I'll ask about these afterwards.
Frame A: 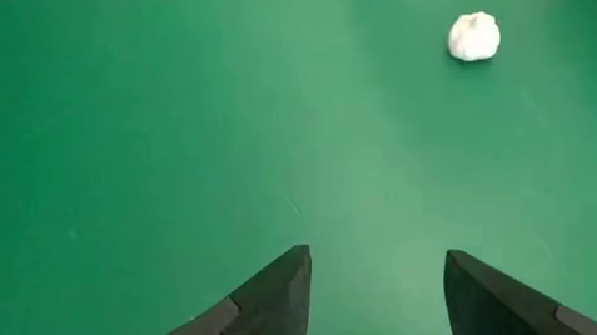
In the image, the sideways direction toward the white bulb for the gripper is right.
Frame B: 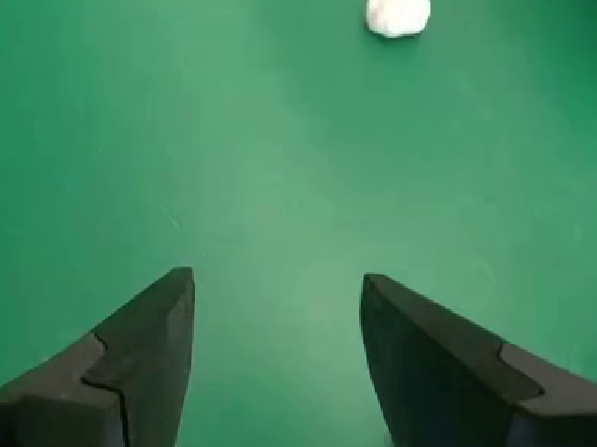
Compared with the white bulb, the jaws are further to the left in the image.
